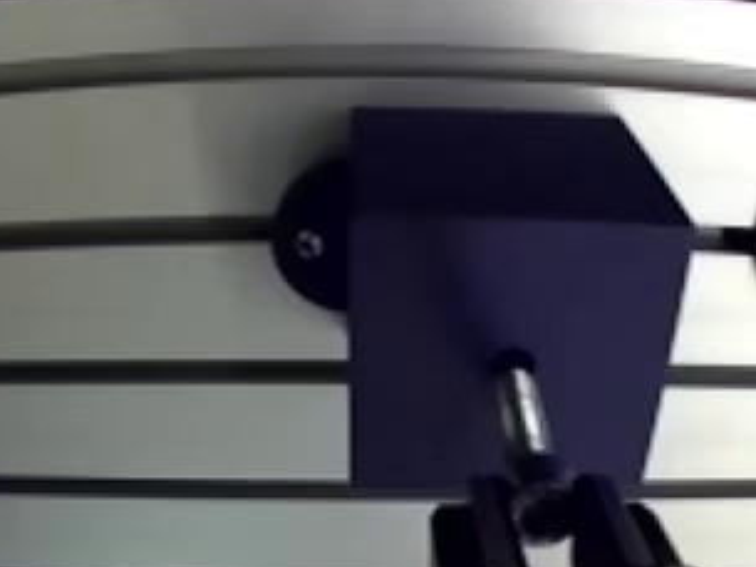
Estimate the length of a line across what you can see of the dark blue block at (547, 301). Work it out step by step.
Actual span ≈ 7.4 cm
Edges: (344, 297), (679, 304)
Span in the image = √((679 - 344)² + (304 - 297)²) = 335 px
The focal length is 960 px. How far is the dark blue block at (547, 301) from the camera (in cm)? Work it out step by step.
Distance from the camera = focal length · actual span / span in the image = 960 · 7.4 / 335 = 21.2 cm
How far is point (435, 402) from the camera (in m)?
0.219
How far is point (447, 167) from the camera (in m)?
0.214
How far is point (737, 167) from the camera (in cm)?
25.5
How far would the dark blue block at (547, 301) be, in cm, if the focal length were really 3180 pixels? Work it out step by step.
Distance from the camera = focal length · actual span / span in the image = 3180 · 7.4 / 335 = 70.2 cm
